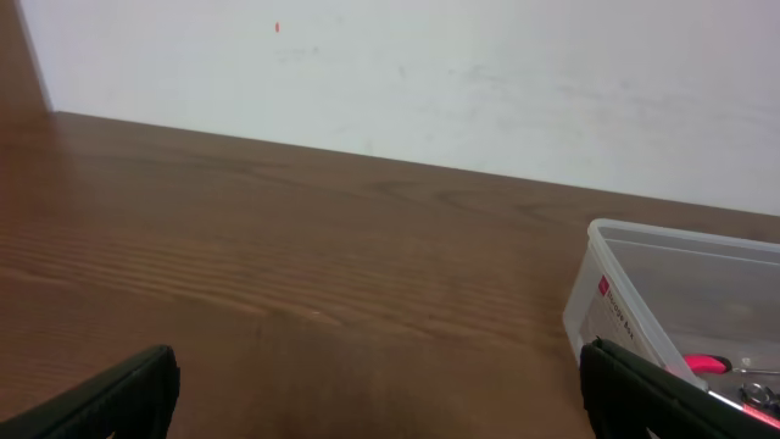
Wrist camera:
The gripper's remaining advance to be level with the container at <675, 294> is 8.5 in.
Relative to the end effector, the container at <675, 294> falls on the right.
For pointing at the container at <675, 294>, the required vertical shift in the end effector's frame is down.
